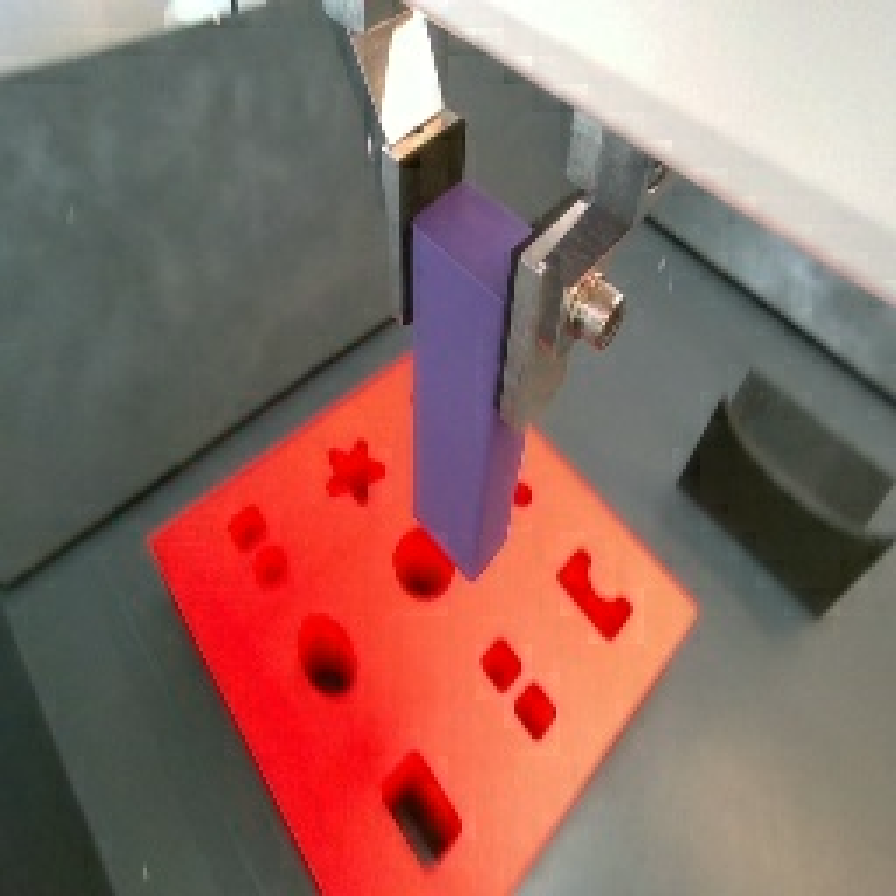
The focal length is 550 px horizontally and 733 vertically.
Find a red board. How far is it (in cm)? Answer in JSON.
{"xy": [414, 726], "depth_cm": 27.4}
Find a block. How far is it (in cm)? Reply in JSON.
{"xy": [463, 456], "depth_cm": 16.8}
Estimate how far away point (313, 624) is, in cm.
30.0
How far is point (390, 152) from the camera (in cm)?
12.5
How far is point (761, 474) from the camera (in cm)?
37.6
